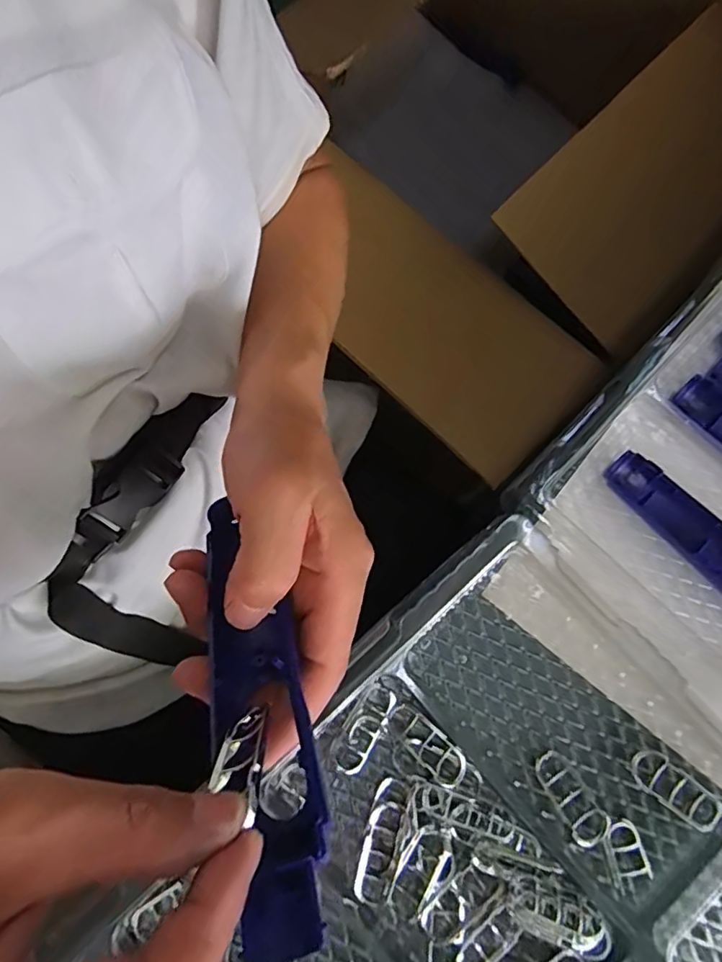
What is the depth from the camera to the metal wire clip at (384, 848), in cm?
31.4
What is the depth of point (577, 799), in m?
0.317
